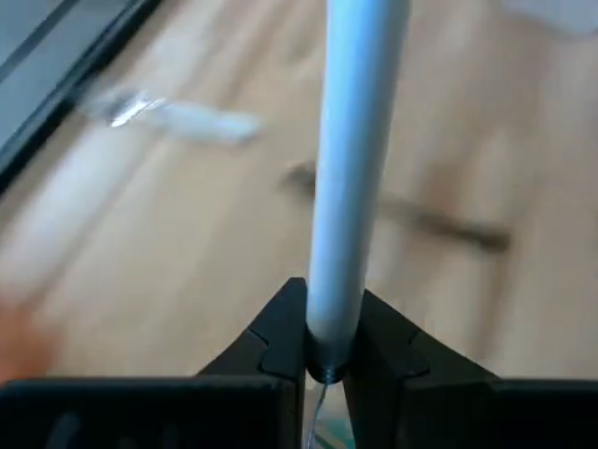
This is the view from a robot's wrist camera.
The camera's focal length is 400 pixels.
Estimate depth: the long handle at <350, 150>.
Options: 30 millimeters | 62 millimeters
62 millimeters
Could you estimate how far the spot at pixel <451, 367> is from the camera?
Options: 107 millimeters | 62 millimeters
62 millimeters
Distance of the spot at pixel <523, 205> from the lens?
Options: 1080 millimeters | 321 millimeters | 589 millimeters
321 millimeters
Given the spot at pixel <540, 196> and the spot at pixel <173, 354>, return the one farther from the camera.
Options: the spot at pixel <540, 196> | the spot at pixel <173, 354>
the spot at pixel <540, 196>
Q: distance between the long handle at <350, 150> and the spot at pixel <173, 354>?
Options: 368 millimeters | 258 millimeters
258 millimeters
